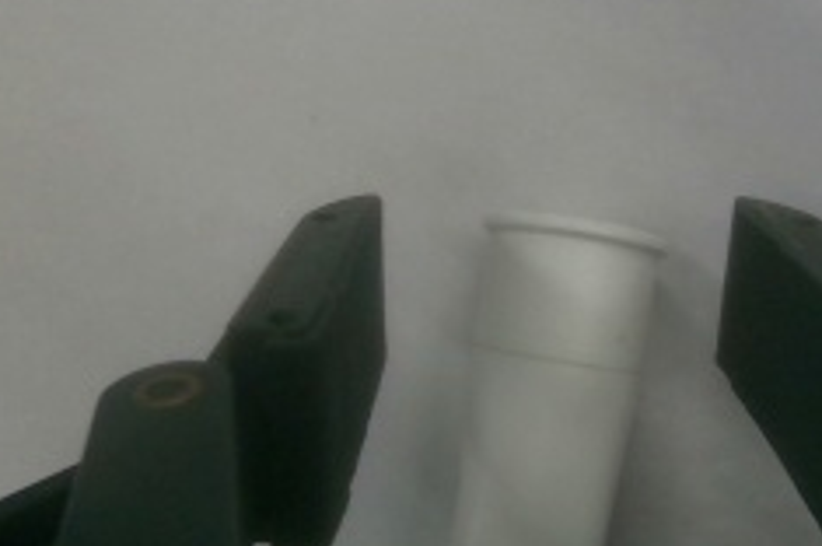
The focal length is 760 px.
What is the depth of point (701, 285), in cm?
12.3
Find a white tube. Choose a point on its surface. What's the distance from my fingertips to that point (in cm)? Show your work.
Where the fingertips would meet: pixel (545, 244), depth ≈ 11.2 cm
White tube: pixel (557, 393), depth ≈ 9.8 cm
Ahead = object depth - fingertip depth = 9.8 - 11.2 = -1.4 cm
Right of the fingertips ≈ 0.1 cm
Down from the fingertips ≈ 1.8 cm
Distance = √(ahead² + right² + down²) = √((-1.4)² + 0.1² + 1.8²) = 2.3 cm
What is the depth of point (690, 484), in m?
0.118
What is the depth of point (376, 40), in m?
0.136
